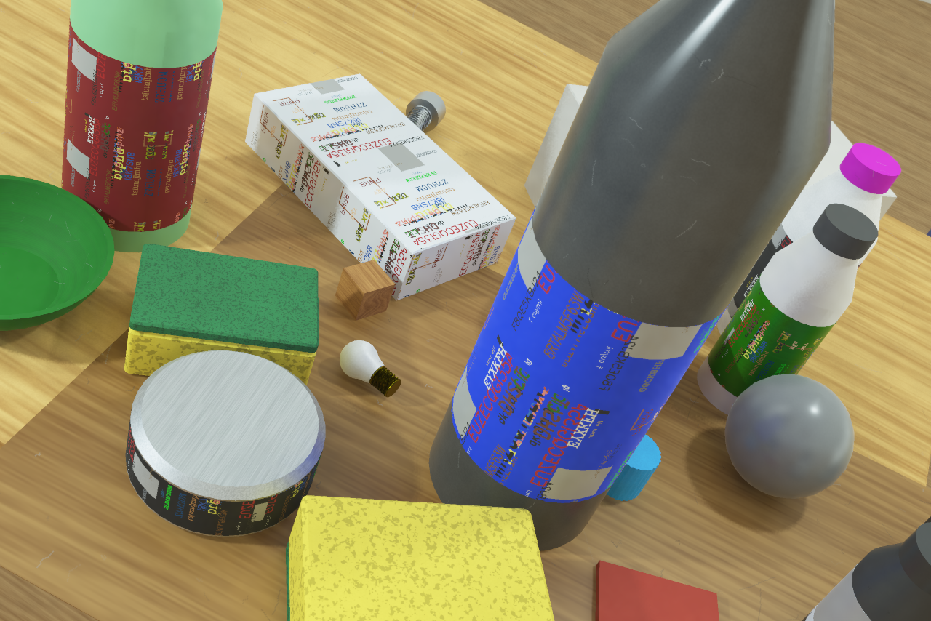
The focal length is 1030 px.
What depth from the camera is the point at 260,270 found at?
523 mm

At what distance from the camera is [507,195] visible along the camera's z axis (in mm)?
704

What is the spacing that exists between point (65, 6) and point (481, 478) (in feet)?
1.53

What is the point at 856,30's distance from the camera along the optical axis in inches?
140.52

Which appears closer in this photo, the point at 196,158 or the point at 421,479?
the point at 421,479

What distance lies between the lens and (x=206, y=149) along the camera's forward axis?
64.3cm

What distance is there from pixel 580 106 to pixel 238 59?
0.41 metres

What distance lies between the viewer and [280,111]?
0.63 metres

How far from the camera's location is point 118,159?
0.52 m

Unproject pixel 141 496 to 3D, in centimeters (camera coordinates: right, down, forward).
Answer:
(-14.0, 8.0, 44.5)

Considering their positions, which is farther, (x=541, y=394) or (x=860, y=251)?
(x=860, y=251)

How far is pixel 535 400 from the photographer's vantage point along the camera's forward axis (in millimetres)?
430

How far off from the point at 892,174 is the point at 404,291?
28.0 centimetres

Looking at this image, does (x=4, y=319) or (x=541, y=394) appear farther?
(x=4, y=319)

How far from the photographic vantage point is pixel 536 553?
445mm

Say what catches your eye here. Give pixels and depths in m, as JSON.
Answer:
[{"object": "bulb", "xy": [368, 367], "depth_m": 0.527}, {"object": "bolt", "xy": [426, 110], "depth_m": 0.714}]

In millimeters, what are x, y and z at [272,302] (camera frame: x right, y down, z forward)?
(-95, -4, 509)

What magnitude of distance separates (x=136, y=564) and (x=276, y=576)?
0.06 meters
